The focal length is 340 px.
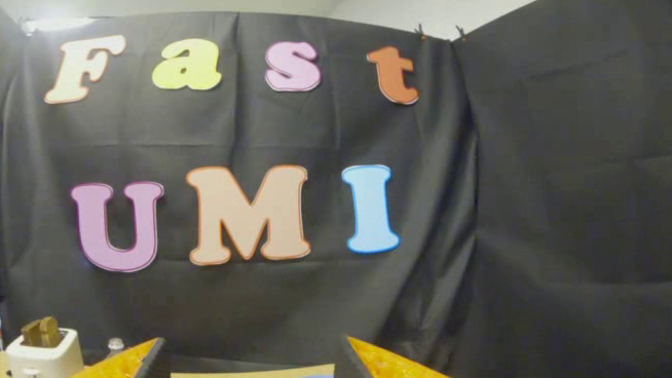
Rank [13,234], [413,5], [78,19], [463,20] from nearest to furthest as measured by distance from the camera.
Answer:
[13,234] → [78,19] → [463,20] → [413,5]

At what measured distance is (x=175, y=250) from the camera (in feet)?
2.769

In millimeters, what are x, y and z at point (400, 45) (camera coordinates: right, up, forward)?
(308, 692, 1301)

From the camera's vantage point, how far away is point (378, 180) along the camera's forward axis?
107.2cm

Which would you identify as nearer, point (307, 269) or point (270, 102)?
point (307, 269)

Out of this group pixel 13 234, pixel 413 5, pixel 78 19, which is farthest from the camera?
pixel 413 5

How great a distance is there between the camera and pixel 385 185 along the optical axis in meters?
1.075

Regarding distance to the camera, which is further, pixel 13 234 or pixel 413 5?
pixel 413 5

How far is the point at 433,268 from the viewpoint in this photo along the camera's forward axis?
1029 mm

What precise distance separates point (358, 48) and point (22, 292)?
1.558 m

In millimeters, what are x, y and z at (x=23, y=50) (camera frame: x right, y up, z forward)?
(-1192, 707, 793)

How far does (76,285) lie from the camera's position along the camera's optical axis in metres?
0.720

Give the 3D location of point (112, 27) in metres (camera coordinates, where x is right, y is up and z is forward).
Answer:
(-0.818, 0.773, 0.963)

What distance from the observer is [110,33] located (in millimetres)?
954

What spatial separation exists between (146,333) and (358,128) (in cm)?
98.9

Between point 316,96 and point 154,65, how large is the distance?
57.9 centimetres

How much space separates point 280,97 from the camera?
1.064 m

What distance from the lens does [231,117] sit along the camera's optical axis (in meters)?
0.995

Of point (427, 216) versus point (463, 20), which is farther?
point (463, 20)

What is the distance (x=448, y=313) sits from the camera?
38.87 inches

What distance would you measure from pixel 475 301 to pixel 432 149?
24.25 inches

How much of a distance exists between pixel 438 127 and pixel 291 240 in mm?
714

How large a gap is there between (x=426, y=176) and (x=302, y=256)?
51.8cm
